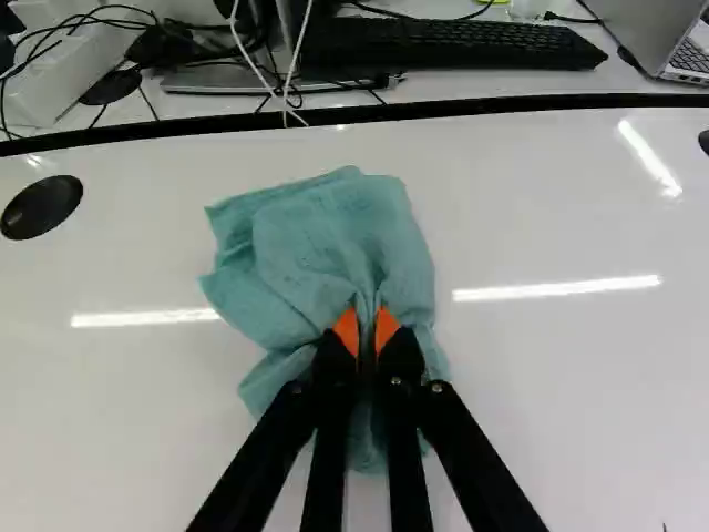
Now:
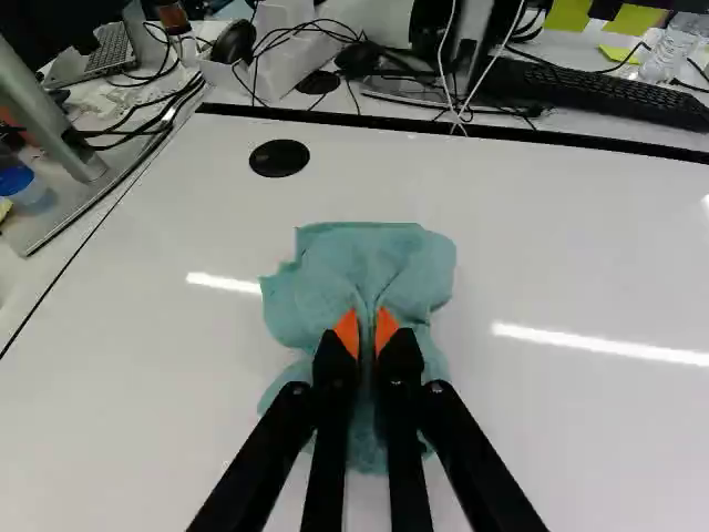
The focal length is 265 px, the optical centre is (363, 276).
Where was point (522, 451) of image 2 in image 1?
out of view
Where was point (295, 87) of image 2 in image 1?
[79, 99]
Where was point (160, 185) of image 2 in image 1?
out of view
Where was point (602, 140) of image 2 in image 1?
[465, 102]
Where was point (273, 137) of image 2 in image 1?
[37, 178]
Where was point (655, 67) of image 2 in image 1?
[524, 2]
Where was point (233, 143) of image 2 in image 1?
out of view
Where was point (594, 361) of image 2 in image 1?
hidden
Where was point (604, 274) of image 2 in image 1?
[465, 289]
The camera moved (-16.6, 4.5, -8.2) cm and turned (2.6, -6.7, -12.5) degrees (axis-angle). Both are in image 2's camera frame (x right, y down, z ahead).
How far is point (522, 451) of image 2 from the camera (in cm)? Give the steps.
Match in image 1: out of view, so can't triangulate
Estimated depth ≈ 21.2 cm
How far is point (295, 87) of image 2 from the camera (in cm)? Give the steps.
Match in image 1: (79, 99)
Lens distortion: too large to triangulate
Estimated depth ≈ 48.8 cm
